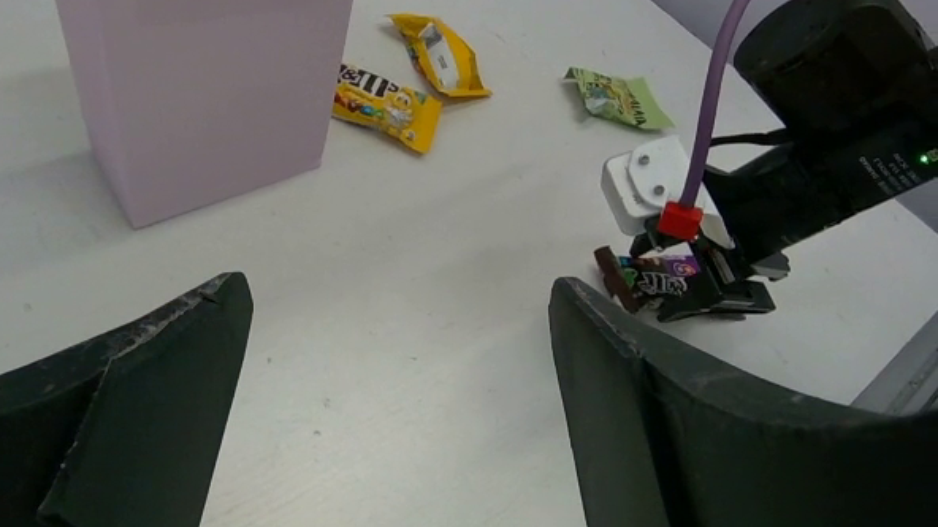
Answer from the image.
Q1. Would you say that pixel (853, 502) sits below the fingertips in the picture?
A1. Yes.

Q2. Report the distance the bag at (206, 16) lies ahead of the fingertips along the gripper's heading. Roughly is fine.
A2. Around 22 cm forward.

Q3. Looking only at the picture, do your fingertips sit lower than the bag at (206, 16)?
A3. Yes.

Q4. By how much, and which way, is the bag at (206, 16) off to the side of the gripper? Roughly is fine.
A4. My estimate is 11 cm to the left.

